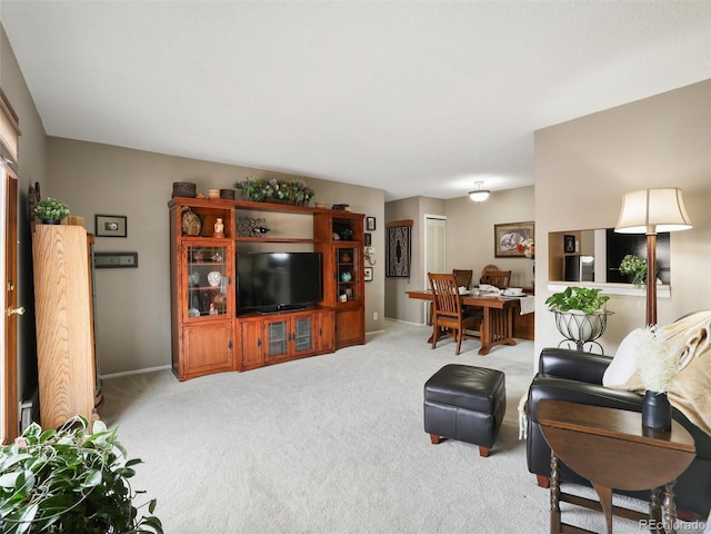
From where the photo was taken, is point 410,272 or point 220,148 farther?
point 410,272

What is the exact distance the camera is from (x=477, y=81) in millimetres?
2568

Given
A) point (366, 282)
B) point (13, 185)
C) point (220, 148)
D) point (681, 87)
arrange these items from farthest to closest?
point (366, 282) → point (220, 148) → point (681, 87) → point (13, 185)

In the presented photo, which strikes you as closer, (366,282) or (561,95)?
(561,95)

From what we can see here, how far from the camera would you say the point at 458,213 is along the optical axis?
740 cm

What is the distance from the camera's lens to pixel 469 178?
5.64 metres

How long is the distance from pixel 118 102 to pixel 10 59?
75 cm

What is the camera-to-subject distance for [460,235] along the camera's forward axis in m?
7.39

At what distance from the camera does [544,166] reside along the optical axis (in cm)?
350

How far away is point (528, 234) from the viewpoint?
20.7 ft

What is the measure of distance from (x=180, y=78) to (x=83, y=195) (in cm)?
219

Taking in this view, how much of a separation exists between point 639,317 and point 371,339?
3.55m

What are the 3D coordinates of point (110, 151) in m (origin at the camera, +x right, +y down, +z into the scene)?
(-2.66, -1.25, 3.95)

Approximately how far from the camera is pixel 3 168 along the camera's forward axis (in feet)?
6.92

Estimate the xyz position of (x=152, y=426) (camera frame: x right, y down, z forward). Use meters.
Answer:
(-1.57, 1.23, 2.81)

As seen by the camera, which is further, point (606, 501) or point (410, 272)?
point (410, 272)

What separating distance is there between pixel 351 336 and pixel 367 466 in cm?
309

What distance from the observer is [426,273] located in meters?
7.12

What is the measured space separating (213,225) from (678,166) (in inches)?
174

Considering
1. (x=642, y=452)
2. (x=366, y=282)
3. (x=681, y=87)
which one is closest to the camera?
(x=642, y=452)

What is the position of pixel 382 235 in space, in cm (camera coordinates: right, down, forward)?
(49, -57, 654)

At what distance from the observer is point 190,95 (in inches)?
108

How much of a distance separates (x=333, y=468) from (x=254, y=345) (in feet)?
7.87
